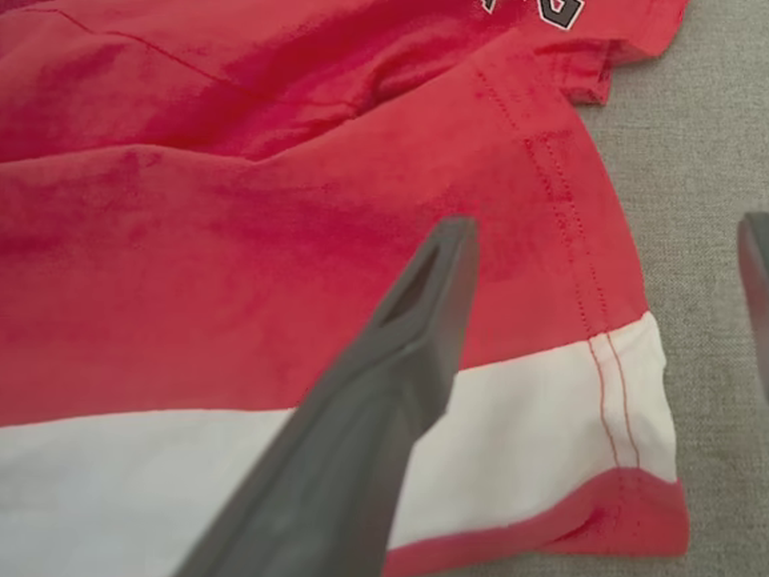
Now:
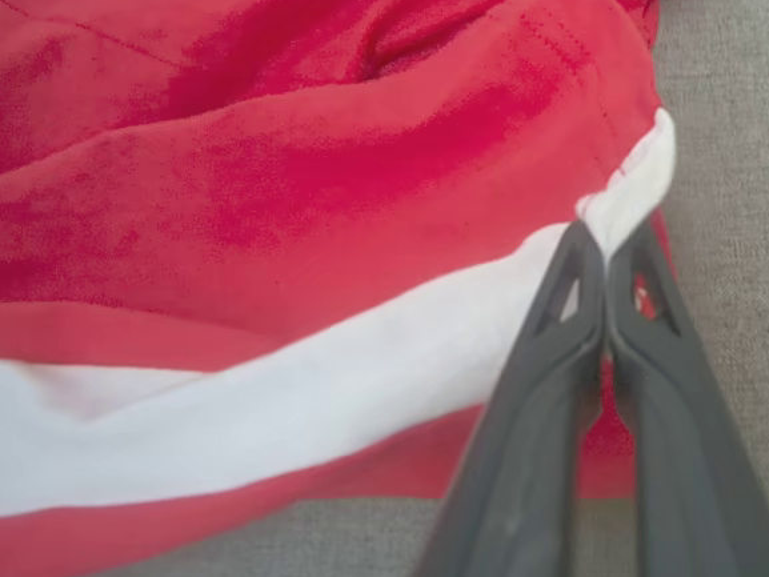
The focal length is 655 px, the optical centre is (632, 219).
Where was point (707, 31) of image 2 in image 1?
[647, 98]
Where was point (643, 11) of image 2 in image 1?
[597, 79]
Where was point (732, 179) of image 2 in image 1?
[662, 200]
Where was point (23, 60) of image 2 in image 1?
[74, 59]
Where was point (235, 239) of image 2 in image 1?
[238, 210]
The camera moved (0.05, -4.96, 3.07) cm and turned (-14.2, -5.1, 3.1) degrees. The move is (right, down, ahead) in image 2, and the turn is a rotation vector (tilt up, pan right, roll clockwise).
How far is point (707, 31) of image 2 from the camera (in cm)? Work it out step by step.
In image 1: (647, 98)
Lens distortion: small
Without the rotation = (647, 98) rotated by (14.2, 5.1, -3.1) degrees = (698, -86)
Disparity in y = -86 - 31 = -117 px
Pixels from centre = -86 - 219 = -305 px
Depth = (focal length * move down - pixels from centre * move ahead) / disparity = (655 * (-4.96) - (-305) * 3.07) / (-117) = (-3248.8 - (-936.35)) / (-117) = -2312.45 / (-117) = 19.8 cm
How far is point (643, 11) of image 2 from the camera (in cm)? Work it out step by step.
In image 1: (597, 79)
Lens distortion: small
Without the rotation = (597, 79) rotated by (14.2, 5.1, -3.1) degrees = (642, -103)
Disparity in y = -103 - 11 = -114 px
Pixels from centre = -103 - 219 = -322 px
Depth = (focal length * move down - pixels from centre * move ahead) / disparity = (655 * (-4.96) - (-322) * 3.07) / (-114) = (-3248.8 - (-988.54)) / (-114) = -2260.26 / (-114) = 19.8 cm
